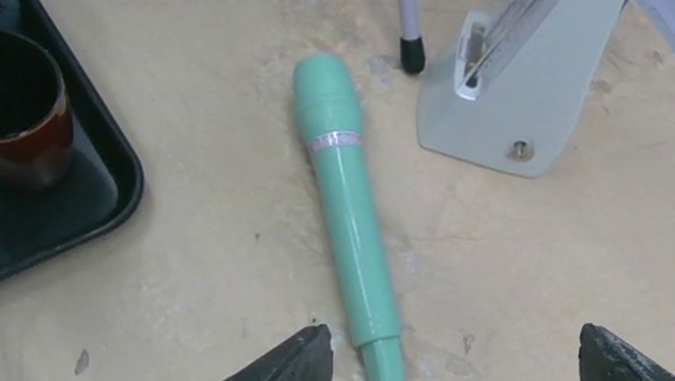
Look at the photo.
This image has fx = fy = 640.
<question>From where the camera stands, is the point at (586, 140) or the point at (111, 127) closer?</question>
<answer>The point at (111, 127) is the nearer one.</answer>
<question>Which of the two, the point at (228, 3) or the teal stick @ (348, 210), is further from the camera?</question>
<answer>It would be the point at (228, 3).</answer>
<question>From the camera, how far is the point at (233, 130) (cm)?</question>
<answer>It's about 46.9 centimeters away.</answer>
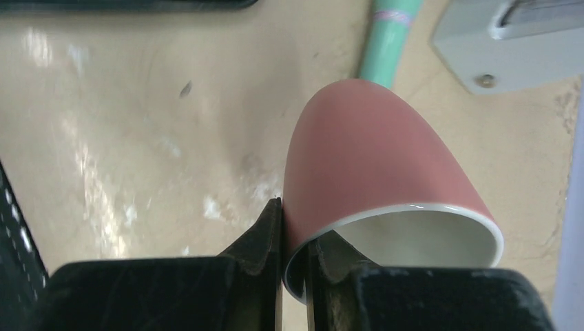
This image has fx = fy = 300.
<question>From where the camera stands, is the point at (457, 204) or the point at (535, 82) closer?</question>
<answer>The point at (457, 204) is the nearer one.</answer>
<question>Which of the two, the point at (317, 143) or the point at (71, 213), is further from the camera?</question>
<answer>It would be the point at (71, 213).</answer>
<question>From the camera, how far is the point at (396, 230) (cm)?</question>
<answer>It's about 15.7 centimeters away.</answer>
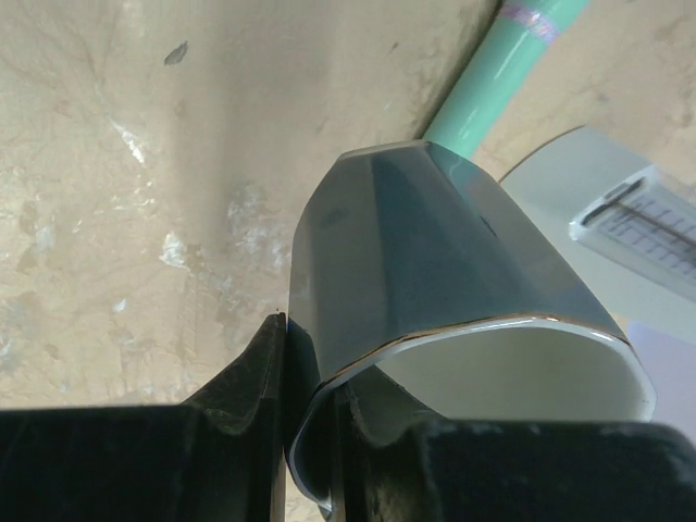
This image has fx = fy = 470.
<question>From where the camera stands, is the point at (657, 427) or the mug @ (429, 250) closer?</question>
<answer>The point at (657, 427) is the nearer one.</answer>
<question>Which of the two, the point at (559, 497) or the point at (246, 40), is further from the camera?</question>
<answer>It would be the point at (246, 40).</answer>
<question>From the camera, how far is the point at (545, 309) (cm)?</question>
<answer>It's about 9.4 centimeters away.</answer>
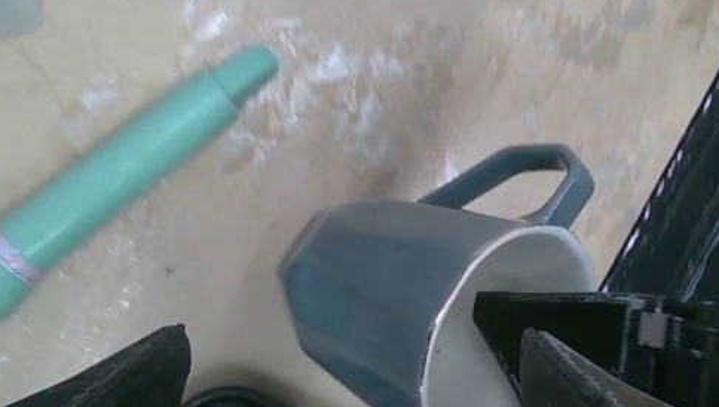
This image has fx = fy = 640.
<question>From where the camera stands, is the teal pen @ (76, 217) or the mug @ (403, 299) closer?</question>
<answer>The mug is the nearer one.</answer>
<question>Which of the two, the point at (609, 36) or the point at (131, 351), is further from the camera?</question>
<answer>It would be the point at (609, 36).</answer>
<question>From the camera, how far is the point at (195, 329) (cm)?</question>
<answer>It's about 38.4 centimeters away.</answer>
